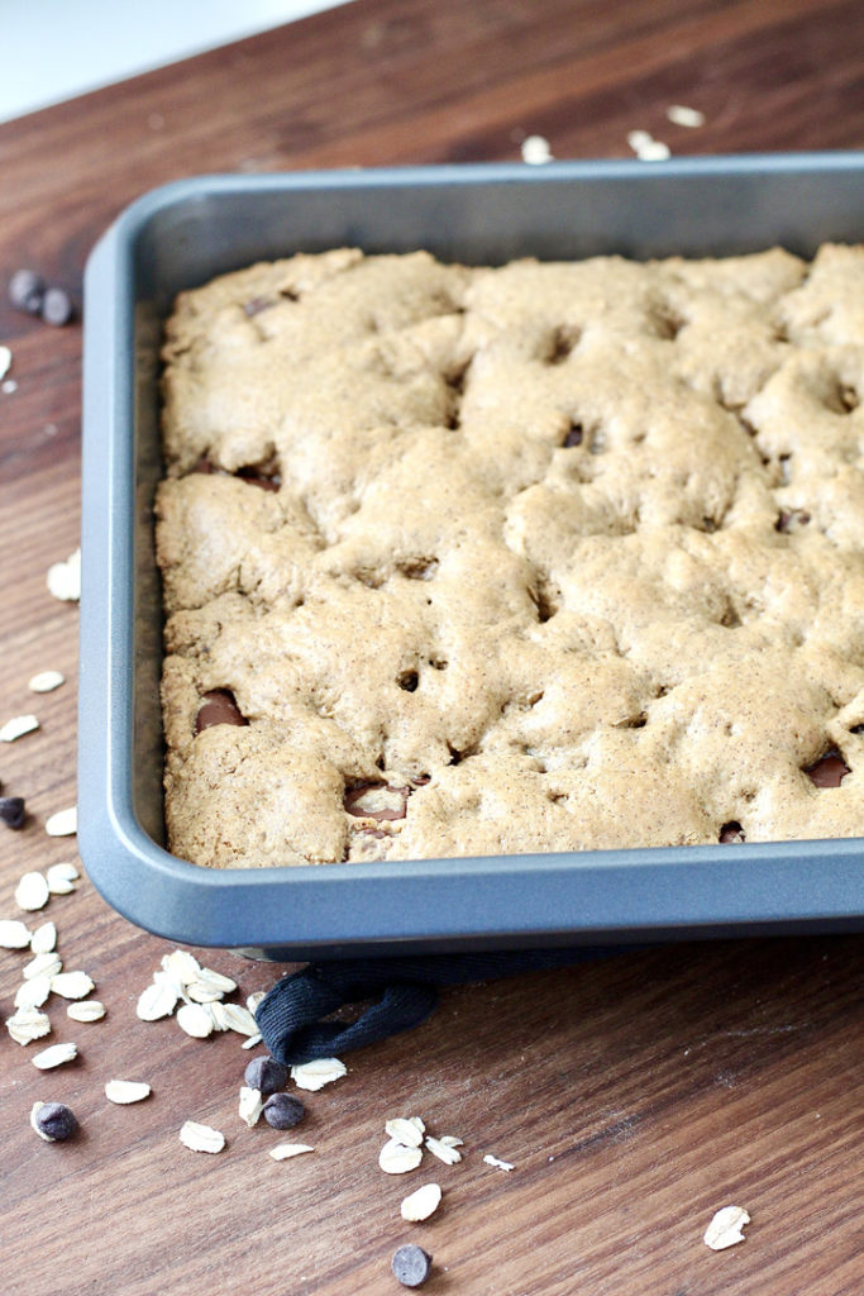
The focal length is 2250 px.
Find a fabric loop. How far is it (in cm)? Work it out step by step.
Position in the image: (392, 990)
Edge pixels: (261, 1027), (615, 949)
Apparent size = √((615 - 261)² + (1027 - 949)²) = 362 px
Actual size ≈ 8.5 cm
Distance = focal length × actual size / apparent size = 2250 × 8.5 / 362 = 52.8 cm
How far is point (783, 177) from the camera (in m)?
0.625
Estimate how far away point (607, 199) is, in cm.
62.6
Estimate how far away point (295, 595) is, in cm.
56.1
